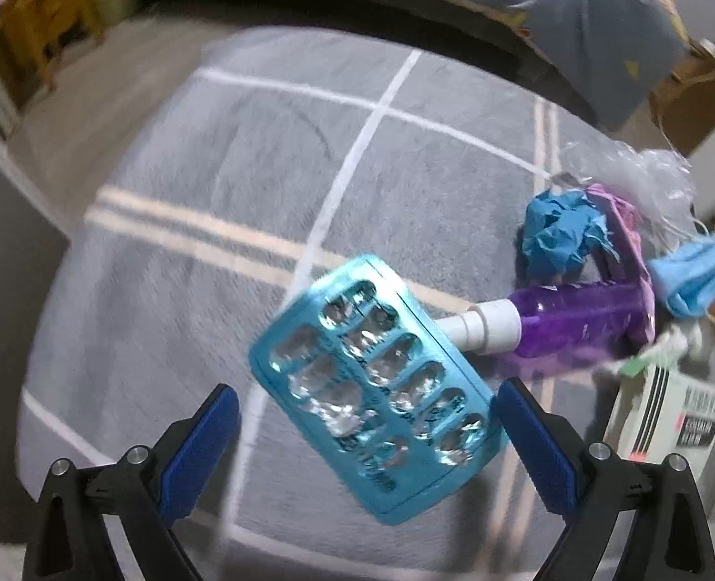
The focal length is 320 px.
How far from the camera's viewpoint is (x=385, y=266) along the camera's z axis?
126 mm

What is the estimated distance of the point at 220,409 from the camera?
100 mm

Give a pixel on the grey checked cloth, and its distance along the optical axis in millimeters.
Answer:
(212, 221), 148 millimeters

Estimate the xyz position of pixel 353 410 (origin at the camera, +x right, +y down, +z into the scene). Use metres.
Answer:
(-0.002, 0.045, 0.115)

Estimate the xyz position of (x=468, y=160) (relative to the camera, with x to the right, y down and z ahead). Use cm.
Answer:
(6.9, -8.2, 18.2)

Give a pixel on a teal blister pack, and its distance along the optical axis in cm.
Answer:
(377, 400), 11.3 cm

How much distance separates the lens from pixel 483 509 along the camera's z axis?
0.369 ft

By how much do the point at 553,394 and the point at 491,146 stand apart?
160mm

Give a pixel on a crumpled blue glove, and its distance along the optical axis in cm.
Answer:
[559,234], 13.0 cm

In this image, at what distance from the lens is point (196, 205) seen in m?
0.15

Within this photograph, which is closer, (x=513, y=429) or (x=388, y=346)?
(x=513, y=429)

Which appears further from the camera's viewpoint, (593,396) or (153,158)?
(153,158)

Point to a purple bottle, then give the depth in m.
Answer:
(574,318), 0.124 m

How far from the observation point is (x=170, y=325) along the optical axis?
5.04 inches

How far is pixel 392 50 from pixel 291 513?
31.9 cm

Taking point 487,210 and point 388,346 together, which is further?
point 487,210

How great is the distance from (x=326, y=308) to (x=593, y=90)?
553 mm

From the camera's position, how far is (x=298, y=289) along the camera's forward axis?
0.463 ft

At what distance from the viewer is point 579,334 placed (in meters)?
0.12

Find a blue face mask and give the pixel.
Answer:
(693,274)

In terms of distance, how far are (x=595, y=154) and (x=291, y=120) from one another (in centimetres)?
21.6

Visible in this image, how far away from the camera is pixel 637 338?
130 millimetres
